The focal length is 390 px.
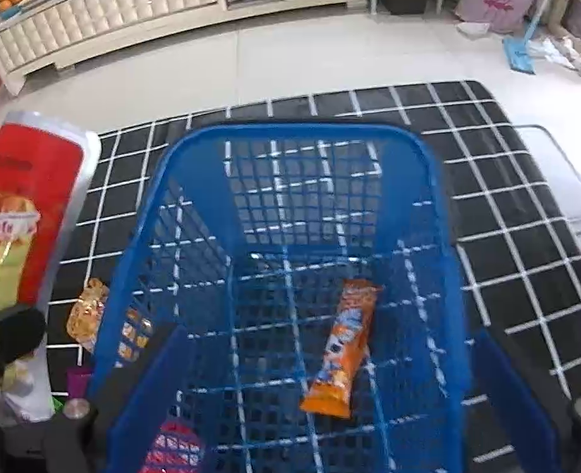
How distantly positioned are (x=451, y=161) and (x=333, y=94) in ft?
0.56

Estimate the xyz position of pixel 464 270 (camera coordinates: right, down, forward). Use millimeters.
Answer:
(151, 30, 313)

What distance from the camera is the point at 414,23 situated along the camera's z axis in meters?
1.35

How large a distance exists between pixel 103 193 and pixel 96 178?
0.03 m

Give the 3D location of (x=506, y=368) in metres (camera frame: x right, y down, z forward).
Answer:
(0.054, 0.034, 0.083)

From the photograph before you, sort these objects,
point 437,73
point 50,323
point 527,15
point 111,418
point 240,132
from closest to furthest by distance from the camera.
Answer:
point 111,418, point 240,132, point 50,323, point 437,73, point 527,15

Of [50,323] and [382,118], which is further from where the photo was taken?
[382,118]

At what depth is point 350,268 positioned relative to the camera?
1.082 feet

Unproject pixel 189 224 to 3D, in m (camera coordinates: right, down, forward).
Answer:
(-0.072, -0.008, 0.269)

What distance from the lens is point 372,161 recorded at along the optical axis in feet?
0.84

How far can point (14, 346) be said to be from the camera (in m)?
0.10

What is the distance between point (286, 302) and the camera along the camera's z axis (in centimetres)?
32.0

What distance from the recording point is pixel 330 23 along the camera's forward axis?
4.544 ft

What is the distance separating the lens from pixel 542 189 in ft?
1.13

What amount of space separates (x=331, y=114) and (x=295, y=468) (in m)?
0.37

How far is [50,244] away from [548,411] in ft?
0.48

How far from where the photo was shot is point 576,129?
3.171 feet

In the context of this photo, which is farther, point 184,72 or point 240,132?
point 184,72

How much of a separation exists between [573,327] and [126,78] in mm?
1573

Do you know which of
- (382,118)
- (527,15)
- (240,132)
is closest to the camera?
(240,132)

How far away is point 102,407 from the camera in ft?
0.25

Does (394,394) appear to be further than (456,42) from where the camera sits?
No

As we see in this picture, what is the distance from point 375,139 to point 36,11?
5.661 feet
